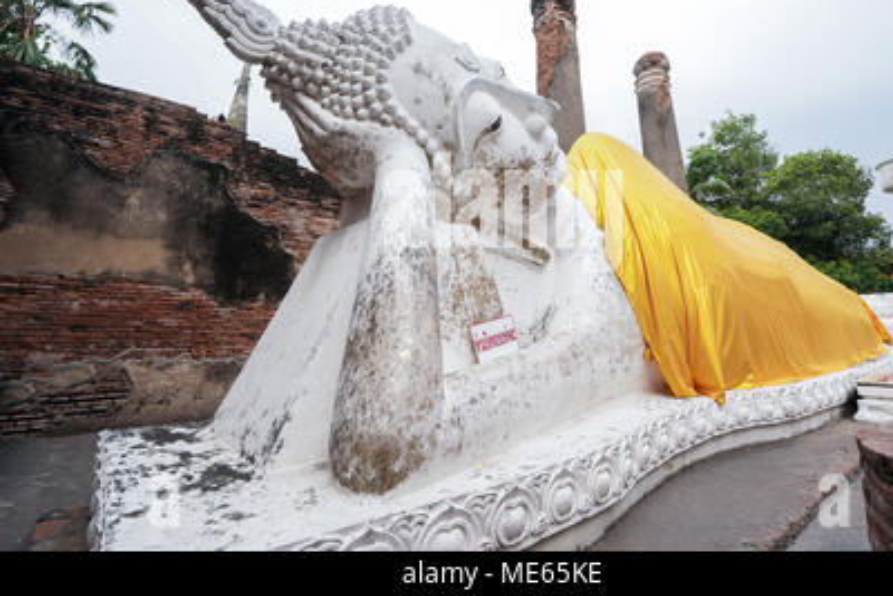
The actual distance between the yellow robe draped on statue near (715, 284) and the point at (465, 460) is close to 2.9 m.
From the viewpoint of this photo, the yellow robe draped on statue near (715, 284) is 4.6 m away.
The reclining buddha statue near (485, 260) sits 3.8 m from the camera.
Between the point at (454, 139) and the reclining buddha statue near (485, 260), the distance is 0.9 m.
Seen from the camera, the point at (503, 226) lies at a depth of 4.0 m.
